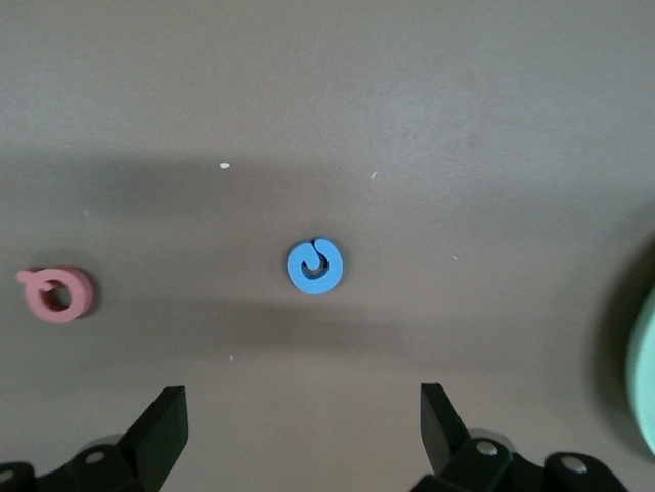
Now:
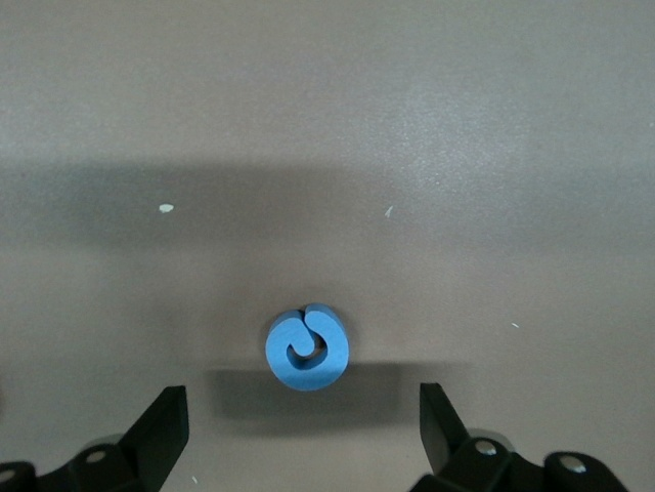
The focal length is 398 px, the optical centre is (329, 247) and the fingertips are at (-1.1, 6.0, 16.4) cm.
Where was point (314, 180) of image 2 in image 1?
[324, 152]
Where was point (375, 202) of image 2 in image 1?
[364, 168]
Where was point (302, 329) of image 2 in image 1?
[312, 251]
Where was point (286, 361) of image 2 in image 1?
[300, 272]
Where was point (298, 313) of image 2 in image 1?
[310, 241]
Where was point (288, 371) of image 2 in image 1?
[301, 279]
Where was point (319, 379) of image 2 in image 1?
[322, 286]
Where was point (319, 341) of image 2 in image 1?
[323, 260]
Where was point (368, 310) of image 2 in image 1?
[357, 242]
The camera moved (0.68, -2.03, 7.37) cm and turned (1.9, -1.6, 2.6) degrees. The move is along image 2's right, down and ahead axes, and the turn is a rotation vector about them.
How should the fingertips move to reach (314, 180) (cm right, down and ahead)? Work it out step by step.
Match in image 1: (324, 152)
Lens distortion: small
With the camera's turn undone = (324, 152) rotated by (-1.9, 1.6, -2.6) degrees = (331, 166)
Disparity in x = 331 − 314 = 17 px
Pixels from centre = 331 − 329 = 2 px
Depth = (focal length × move right − pixels from centre × move ahead) / disparity = (398 × 0.68 − 2 × 7.37) / 17 = (270.64 − 14.74) / 17 = 255.9 / 17 = 15.1 cm
Right of the camera = (x − centre x) × depth / focal length = (314 − 329) × 15.1 / 398 = -0.6 cm
Down from the camera = (y − centre y) × depth / focal length = (180 − 247) × 15.1 / 398 = -2.5 cm
Offset = (right, down, depth) − fingertips = (-0.6, -2.5, 15.1) − (-1.1, 6.0, 16.4) = (0.5, -8.5, -1.3) cm
Between the fingers? no
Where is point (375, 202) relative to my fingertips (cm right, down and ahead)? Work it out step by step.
Match in image 1: (364, 168)
Lens distortion: small
With the camera's turn undone = (364, 168) rotated by (-1.9, 1.6, -2.6) degrees = (372, 180)
Disparity in y = 180 − 202 = -22 px
Pixels from centre = 180 − 247 = -67 px
Depth = (focal length × move down − pixels from centre × move ahead) / disparity = (398 × (-2.03) − (-67) × 7.37) / (-22) = (-807.94 − (-493.79)) / (-22) = -314.15 / (-22) = 14.3 cm
Right of the camera = (x − centre x) × depth / focal length = (375 − 329) × 14.3 / 398 = 1.7 cm
Down from the camera = (y − centre y) × depth / focal length = (202 − 247) × 14.3 / 398 = -1.6 cm
Offset = (right, down, depth) − fingertips = (1.7, -1.6, 14.3) − (-1.1, 6.0, 16.4) = (2.8, -7.6, -2.1) cm
Between the fingers? no
